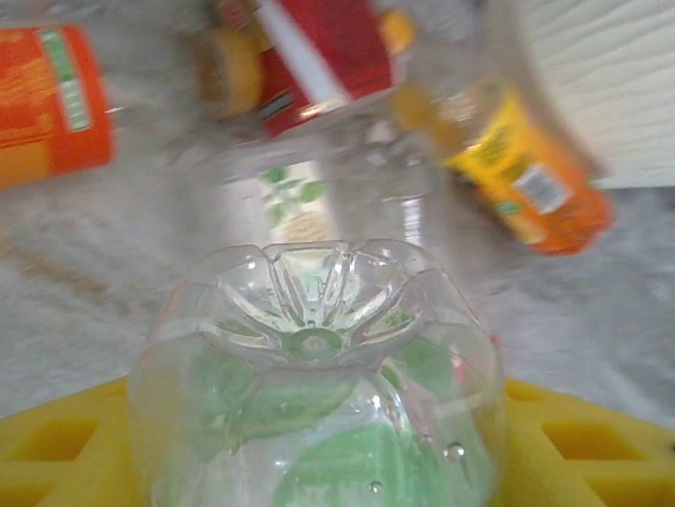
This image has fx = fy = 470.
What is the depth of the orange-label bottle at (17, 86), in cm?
16.0
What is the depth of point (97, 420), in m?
0.070
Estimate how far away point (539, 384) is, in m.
0.361
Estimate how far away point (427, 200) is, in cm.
31.3
